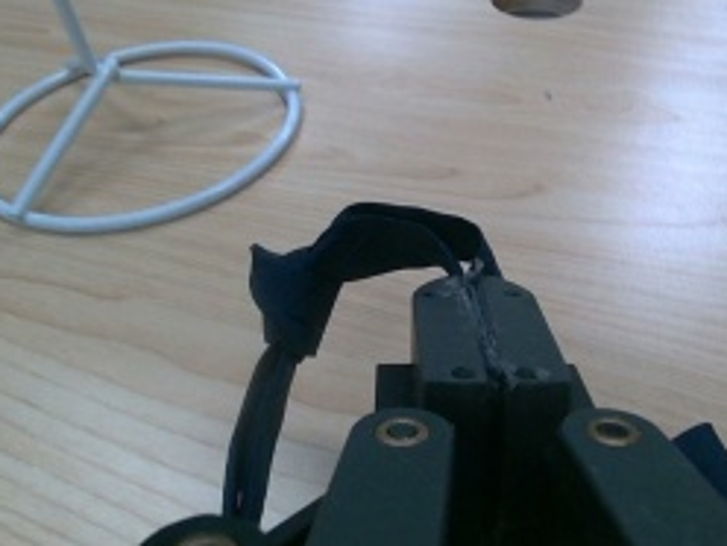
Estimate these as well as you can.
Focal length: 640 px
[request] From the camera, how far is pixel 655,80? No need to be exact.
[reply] 28cm
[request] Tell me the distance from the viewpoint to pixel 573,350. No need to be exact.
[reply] 18cm
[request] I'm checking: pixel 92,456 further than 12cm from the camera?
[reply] Yes
